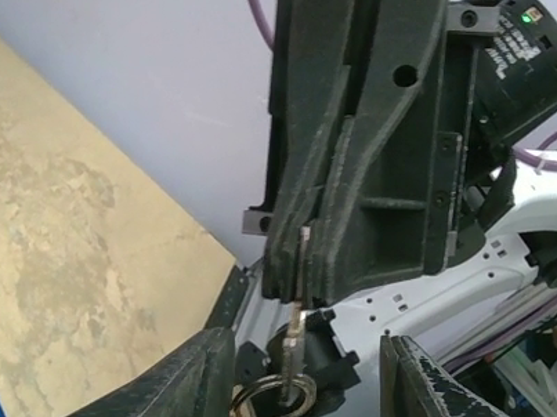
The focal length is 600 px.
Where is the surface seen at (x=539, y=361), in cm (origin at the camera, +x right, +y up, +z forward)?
(65.1, -37.9, 139.7)

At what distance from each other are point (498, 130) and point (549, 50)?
1.63 inches

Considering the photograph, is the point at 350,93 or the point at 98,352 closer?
the point at 350,93

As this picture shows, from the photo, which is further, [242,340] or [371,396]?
[371,396]

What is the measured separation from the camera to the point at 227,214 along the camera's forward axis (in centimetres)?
85.7

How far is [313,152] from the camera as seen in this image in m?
0.161

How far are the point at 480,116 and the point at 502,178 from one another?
3.94 inches

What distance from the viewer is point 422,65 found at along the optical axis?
18.3 cm

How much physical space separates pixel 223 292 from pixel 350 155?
0.614m

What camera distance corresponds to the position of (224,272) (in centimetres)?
78.2

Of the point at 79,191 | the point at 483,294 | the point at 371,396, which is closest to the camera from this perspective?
the point at 483,294

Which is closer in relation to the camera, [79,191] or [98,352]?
[98,352]

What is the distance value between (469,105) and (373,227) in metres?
0.062

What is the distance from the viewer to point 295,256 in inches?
5.41

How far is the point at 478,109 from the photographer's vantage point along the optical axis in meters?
0.269

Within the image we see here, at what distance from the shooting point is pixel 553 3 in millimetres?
671

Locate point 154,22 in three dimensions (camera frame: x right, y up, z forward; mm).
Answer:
(-152, 230, 772)

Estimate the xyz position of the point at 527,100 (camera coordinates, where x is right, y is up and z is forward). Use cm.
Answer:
(11.5, 5.0, 26.7)

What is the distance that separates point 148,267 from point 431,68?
1.749 ft

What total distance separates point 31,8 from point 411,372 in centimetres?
81.5

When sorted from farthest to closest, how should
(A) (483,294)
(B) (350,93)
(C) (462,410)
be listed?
(A) (483,294)
(B) (350,93)
(C) (462,410)

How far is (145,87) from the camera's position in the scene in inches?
31.82

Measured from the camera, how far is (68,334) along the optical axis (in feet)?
1.761
